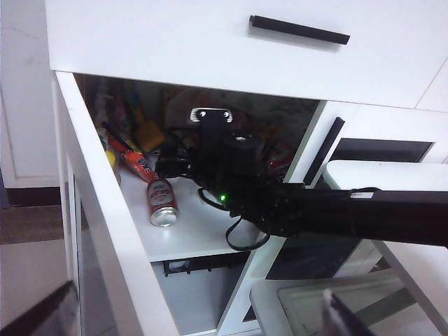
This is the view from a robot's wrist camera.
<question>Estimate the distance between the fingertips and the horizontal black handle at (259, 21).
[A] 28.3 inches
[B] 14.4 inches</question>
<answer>B</answer>
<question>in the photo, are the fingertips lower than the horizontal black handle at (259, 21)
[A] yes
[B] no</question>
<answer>A</answer>
